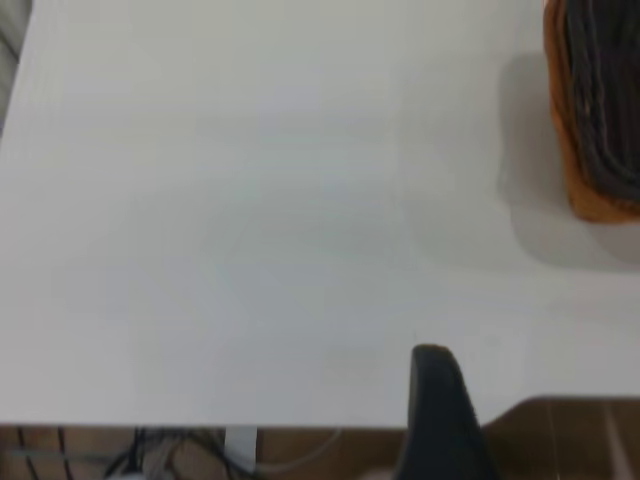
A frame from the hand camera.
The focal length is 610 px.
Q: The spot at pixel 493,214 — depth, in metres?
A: Roughly 0.517 metres from the viewpoint.
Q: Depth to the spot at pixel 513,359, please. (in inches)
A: It's 18.6 inches away.
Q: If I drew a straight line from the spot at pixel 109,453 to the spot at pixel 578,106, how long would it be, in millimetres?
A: Around 1291 millimetres.
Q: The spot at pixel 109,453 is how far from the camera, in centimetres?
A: About 138.7 centimetres.
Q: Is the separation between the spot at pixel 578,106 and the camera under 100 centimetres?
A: yes
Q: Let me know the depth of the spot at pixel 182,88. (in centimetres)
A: It's about 56.4 centimetres away.
